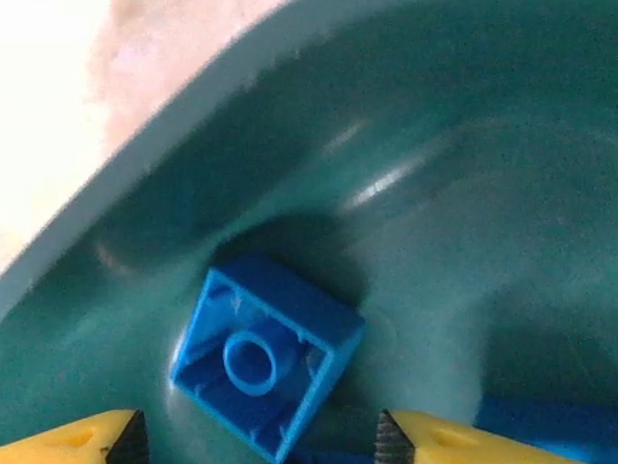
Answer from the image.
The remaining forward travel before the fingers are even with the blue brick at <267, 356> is 32 millimetres.
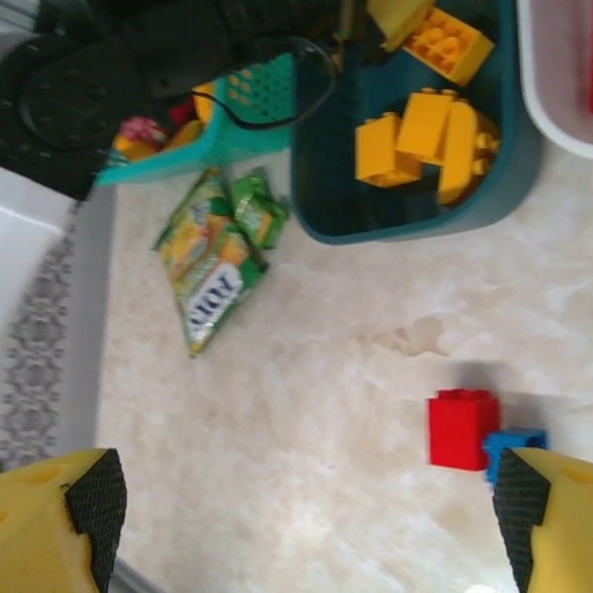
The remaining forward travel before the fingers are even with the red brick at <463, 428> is 161 millimetres.
